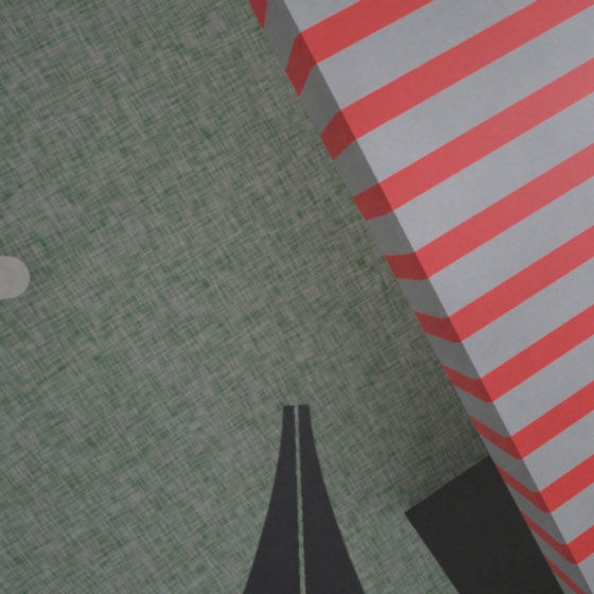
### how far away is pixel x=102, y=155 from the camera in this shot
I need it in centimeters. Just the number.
88.6

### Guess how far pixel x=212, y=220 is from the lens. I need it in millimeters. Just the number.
934

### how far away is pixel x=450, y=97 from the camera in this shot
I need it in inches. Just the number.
6.0

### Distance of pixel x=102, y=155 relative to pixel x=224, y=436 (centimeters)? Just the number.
69.0

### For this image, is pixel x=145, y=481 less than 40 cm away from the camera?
Nope

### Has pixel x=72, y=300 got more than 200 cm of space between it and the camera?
Nope

